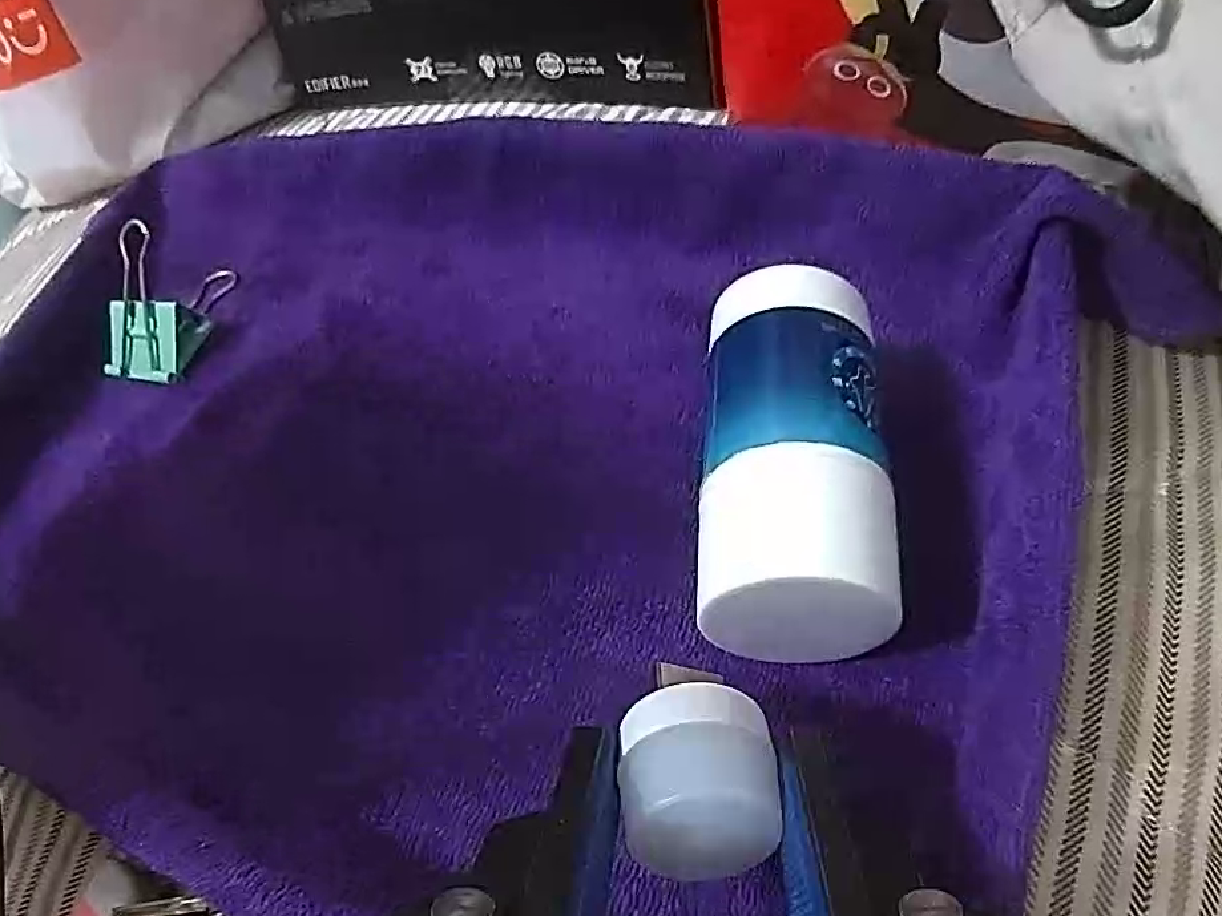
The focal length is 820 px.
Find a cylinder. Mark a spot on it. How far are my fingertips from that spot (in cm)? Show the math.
Where the fingertips would meet: pixel (703, 768), depth ≈ 12.9 cm
Cylinder: pixel (801, 543), depth ≈ 12.9 cm
Ahead = object depth - fingertip depth = 12.9 - 12.9 = 0.0 cm
Right of the fingertips ≈ 1.5 cm
Down from the fingertips ≈ -3.7 cm
Distance = sqrt(ahead^2 + right^2 + down^2) = sqrt(0.0^2 + 1.5^2 + (-3.7)^2) = 4.0 cm
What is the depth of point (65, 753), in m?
0.126
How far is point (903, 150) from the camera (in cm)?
18.5
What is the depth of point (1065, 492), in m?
0.133
